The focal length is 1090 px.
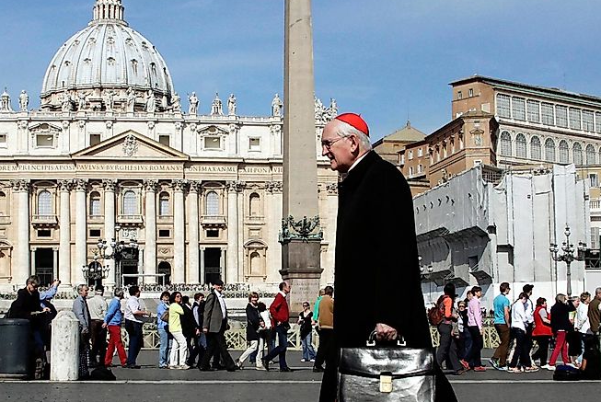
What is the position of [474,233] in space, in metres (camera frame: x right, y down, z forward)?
(6.47, 1.21, 40.90)

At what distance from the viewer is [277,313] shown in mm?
18357

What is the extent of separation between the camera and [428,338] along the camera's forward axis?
533 cm

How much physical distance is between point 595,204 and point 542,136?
18.3 m

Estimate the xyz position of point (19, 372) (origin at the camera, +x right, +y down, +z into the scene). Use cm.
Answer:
(-394, 240, 1499)

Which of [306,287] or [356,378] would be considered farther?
[306,287]

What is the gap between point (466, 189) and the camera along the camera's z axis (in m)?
41.4

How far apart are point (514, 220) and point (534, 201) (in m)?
0.95

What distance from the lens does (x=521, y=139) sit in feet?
248

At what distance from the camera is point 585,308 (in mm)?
17139

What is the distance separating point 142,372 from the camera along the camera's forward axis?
58.3 feet

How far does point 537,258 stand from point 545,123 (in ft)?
137

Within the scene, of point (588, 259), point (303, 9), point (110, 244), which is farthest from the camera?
point (110, 244)

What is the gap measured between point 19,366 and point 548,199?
26009mm

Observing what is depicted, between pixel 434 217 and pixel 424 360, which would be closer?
pixel 424 360

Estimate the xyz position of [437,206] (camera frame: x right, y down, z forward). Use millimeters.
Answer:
(5969, 247, 47837)

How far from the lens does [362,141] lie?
576 cm

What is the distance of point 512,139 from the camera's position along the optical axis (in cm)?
7472

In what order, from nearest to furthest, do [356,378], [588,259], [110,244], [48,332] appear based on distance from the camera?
[356,378] < [48,332] < [588,259] < [110,244]

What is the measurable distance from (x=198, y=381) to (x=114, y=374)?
5.49 ft

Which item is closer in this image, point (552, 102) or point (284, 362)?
point (284, 362)

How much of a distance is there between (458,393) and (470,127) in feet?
190

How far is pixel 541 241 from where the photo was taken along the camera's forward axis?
3819cm
